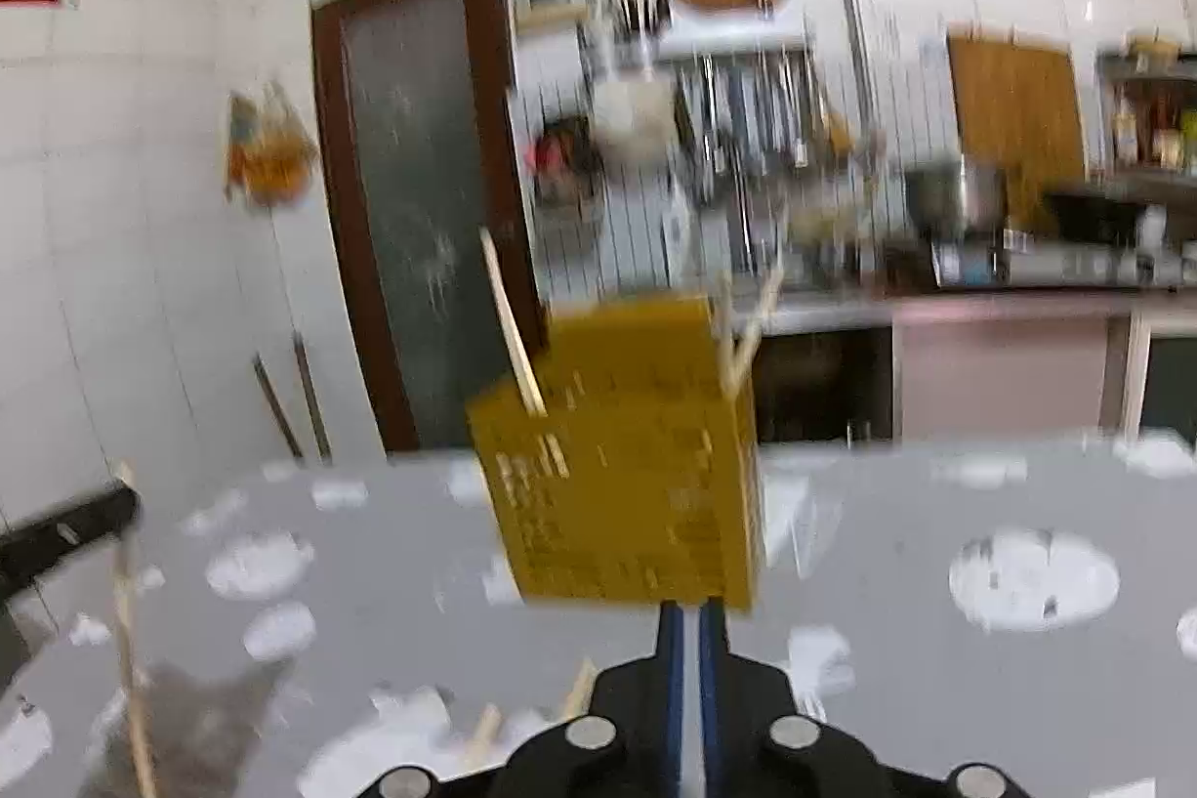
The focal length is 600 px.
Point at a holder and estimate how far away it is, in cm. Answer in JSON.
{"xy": [626, 491], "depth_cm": 32.1}
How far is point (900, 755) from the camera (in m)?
0.23
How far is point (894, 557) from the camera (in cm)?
36.1
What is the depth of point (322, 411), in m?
1.75
